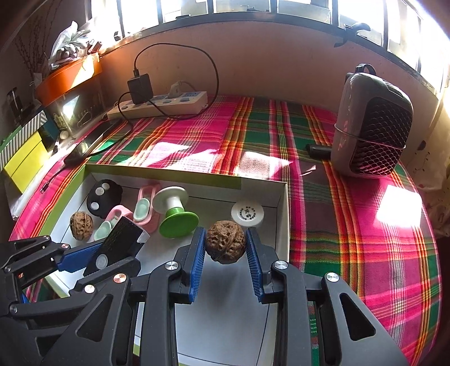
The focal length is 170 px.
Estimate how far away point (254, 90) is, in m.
0.363
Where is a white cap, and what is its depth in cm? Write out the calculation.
Location: (247, 214)
Opposite edges: (231, 214), (263, 214)
Apparent size = 263 - 231 = 32 px
Real size ≈ 2.6 cm
Distance = focal length · real size / apparent size = 170 · 2.6 / 32 = 13.8 cm
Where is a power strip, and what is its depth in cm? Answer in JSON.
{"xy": [189, 103], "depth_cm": 29.8}
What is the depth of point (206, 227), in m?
0.150
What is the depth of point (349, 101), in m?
0.129
